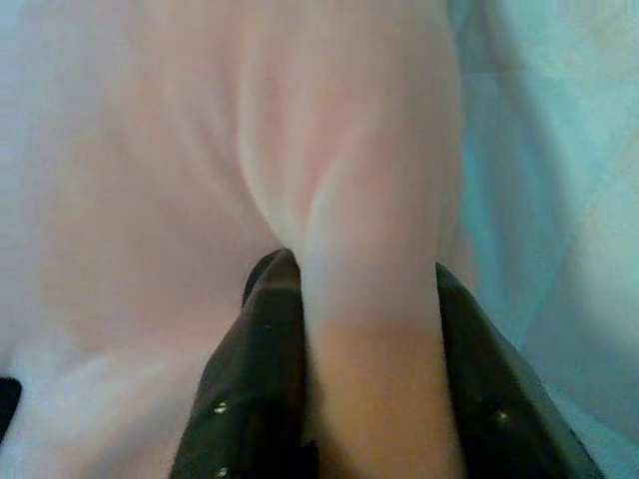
Operator: How far back from the lens is the spot at pixel 293,122?
A: 3 inches
B: 2 inches
Robot: A
Operator: Which has more distance from the camera: the spot at pixel 258,332 or the spot at pixel 268,105?
A: the spot at pixel 258,332
B: the spot at pixel 268,105
Robot: B
Operator: camera to the spot at pixel 251,127 distance pls
A: 2 inches
B: 4 inches
Robot: B
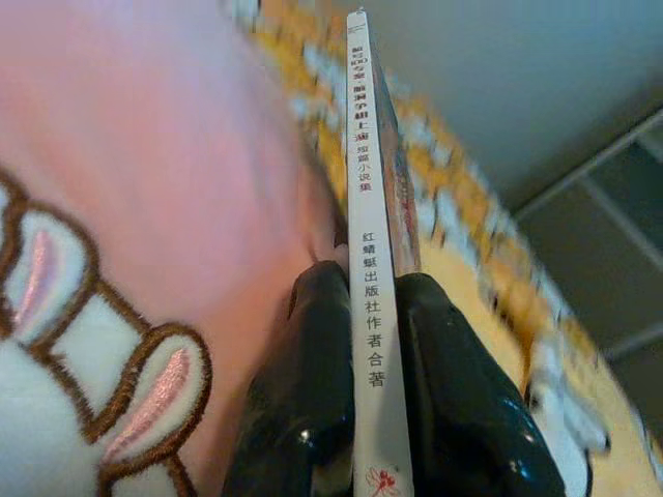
Operator: How far back from the lens is the spot at pixel 588,431?
A: 15 inches
B: 29 inches
Robot: A
Operator: Which has more distance from the camera: the spot at pixel 136,455 or the spot at pixel 327,112?
A: the spot at pixel 136,455
B: the spot at pixel 327,112
Robot: B
Operator: camera to the spot at pixel 382,232 distance pls
A: 2 inches
B: 4 inches
Robot: B
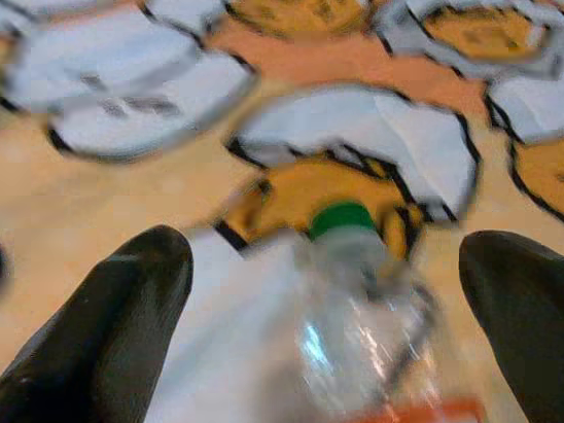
Operator: How far back from the lens is the spot at pixel 496,111?
A: 10 inches
B: 18 inches
C: 6 inches
D: 4 inches
Robot: A
Operator: Which has more distance from the camera: the spot at pixel 131,262 or the spot at pixel 75,243?
A: the spot at pixel 75,243
B: the spot at pixel 131,262
Robot: A
Operator: camera to the spot at pixel 525,367 distance pls
A: 2 inches
B: 3 inches
C: 1 inch
Robot: B
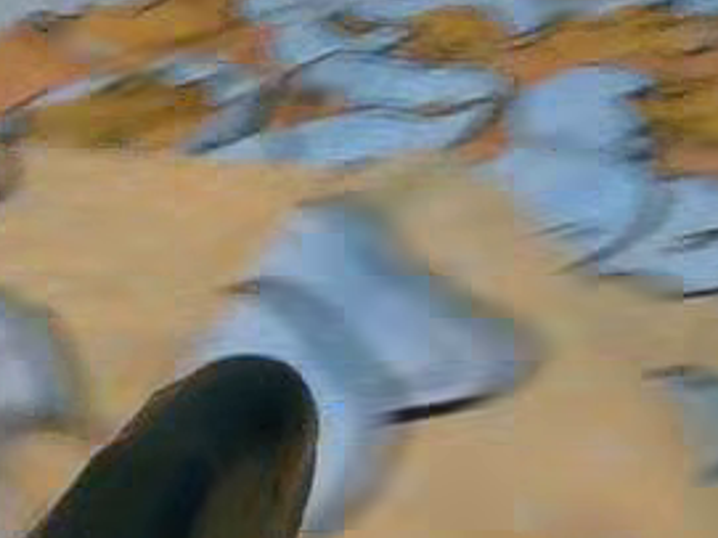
Operator: How far back from the lens is the spot at pixel 359,128?
A: 17 inches
B: 53 inches
C: 25 inches
D: 36 inches
Robot: C
Operator: Which has more distance from the camera: the spot at pixel 560,170 or the spot at pixel 674,441?
A: the spot at pixel 560,170
B: the spot at pixel 674,441
Robot: A
Operator: camera to the spot at pixel 435,91 distance pls
A: 27 inches
B: 11 inches
C: 17 inches
Robot: A
